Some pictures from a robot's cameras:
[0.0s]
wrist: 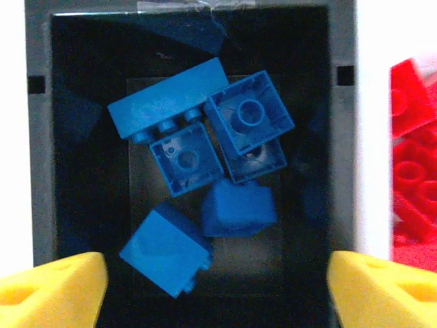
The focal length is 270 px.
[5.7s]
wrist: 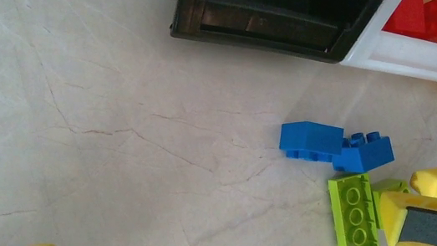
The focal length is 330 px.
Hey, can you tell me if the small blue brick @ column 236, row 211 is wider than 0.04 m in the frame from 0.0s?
no
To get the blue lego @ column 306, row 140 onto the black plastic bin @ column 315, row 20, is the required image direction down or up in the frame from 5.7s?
up
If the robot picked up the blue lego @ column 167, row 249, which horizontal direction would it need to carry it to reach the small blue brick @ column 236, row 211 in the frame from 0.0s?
right
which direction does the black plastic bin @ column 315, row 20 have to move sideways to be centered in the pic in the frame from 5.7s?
left
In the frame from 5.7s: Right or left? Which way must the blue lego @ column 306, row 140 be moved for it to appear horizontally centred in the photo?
left
